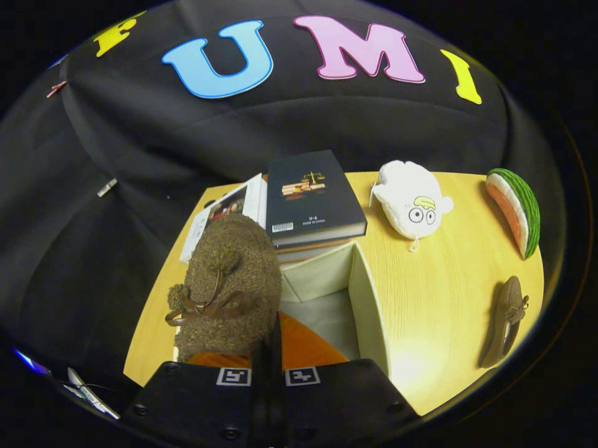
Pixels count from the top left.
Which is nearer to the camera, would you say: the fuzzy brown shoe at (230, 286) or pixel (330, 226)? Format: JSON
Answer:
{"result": "fuzzy brown shoe at (230, 286)"}
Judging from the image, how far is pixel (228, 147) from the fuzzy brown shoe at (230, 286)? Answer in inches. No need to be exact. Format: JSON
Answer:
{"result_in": 25}
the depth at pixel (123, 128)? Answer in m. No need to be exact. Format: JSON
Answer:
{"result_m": 0.46}
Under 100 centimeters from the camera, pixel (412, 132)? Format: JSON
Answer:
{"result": true}
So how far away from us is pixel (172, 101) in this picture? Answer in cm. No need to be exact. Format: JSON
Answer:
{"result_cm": 45}
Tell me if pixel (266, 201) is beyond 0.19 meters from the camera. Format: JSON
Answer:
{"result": true}
